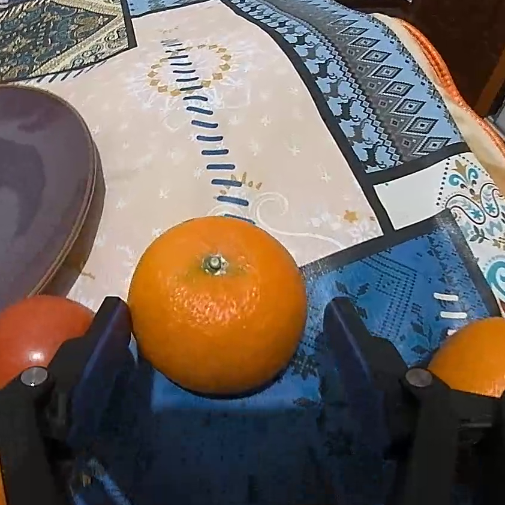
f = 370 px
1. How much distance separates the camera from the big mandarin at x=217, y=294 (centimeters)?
10.5 cm
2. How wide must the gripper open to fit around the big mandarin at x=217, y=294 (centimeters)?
5.9 cm
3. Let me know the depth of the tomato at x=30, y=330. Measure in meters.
0.100 m
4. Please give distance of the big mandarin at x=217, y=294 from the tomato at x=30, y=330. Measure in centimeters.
6.1 cm
